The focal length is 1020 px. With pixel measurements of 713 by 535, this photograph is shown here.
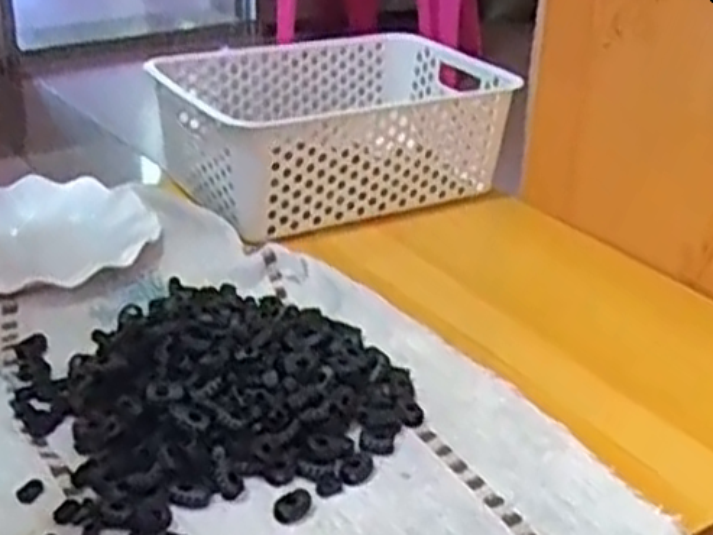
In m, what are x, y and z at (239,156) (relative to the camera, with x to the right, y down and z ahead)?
(-0.094, -0.089, 0.816)

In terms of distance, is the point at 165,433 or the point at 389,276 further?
the point at 389,276

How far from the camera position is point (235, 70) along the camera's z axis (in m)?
0.955

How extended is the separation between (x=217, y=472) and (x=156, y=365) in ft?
0.273

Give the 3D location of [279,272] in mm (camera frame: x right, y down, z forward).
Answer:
(-58, 4, 775)

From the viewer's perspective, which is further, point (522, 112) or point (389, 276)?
point (522, 112)

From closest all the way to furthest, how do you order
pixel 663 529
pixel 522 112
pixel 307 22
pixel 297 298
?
1. pixel 663 529
2. pixel 297 298
3. pixel 522 112
4. pixel 307 22

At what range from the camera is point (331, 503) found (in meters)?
0.566

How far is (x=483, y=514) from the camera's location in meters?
0.563

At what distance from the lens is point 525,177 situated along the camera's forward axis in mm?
937

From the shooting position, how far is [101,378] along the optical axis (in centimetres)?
63.9

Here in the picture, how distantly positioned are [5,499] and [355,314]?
11.00 inches

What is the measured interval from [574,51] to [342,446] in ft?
1.426

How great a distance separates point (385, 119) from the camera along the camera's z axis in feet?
2.824

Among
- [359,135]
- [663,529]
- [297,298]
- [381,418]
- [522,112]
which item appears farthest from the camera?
[522,112]

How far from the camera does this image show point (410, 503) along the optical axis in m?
0.569

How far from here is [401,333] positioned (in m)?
0.721

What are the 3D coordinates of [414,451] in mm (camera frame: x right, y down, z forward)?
(35, 110, 606)

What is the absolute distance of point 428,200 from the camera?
0.930 metres

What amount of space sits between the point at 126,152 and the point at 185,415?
174.7cm

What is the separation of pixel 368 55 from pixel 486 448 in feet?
1.688

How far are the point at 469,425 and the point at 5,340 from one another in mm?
317

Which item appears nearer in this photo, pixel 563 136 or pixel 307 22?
pixel 563 136
